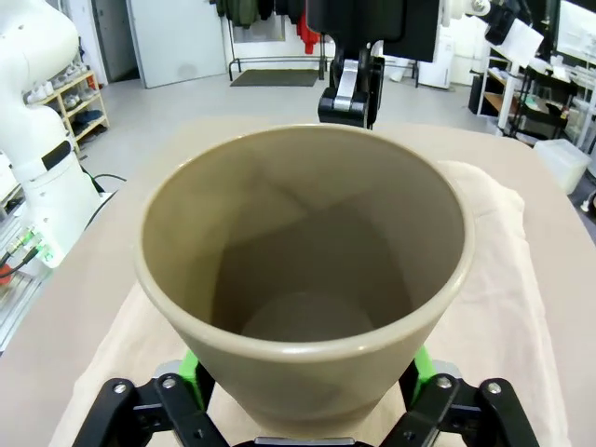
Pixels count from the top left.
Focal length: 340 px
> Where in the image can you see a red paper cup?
I'd need a view that shows the red paper cup, and this one doesn't.
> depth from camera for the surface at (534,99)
194.6 cm, roughly.
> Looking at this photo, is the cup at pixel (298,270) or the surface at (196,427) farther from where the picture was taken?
The farther one is the cup at pixel (298,270).
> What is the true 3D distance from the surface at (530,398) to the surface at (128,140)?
Approximately 299.0 cm.
